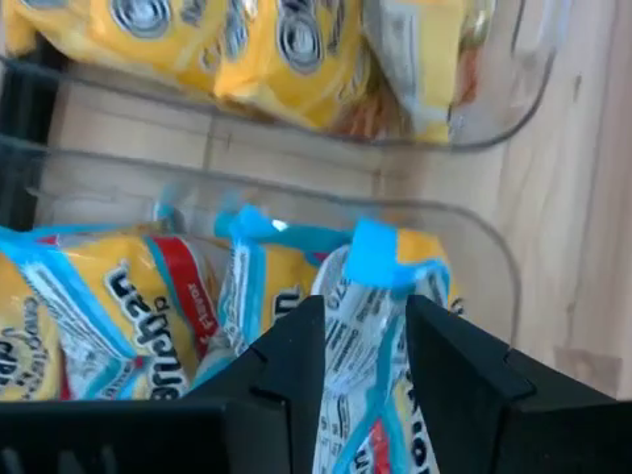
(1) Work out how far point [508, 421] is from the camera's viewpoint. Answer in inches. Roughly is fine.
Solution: 2 in.
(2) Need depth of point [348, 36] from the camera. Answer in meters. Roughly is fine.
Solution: 0.18 m.
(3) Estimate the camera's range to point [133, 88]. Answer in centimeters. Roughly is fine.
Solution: 26 cm.
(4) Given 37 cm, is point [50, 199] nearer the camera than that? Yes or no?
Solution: Yes.
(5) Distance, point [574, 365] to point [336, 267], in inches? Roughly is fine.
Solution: 8 in.
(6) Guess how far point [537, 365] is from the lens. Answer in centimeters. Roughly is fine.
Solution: 7 cm.
